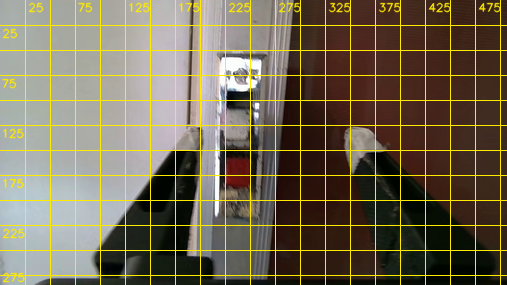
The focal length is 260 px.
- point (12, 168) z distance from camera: 0.538 meters.
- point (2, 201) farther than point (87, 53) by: 0.103 meters.
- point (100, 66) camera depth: 0.457 meters.
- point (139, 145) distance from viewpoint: 0.473 meters.
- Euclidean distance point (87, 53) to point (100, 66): 0.035 meters.
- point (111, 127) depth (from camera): 0.477 meters.
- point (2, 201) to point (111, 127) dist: 0.342 meters.
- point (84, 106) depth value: 0.480 meters.
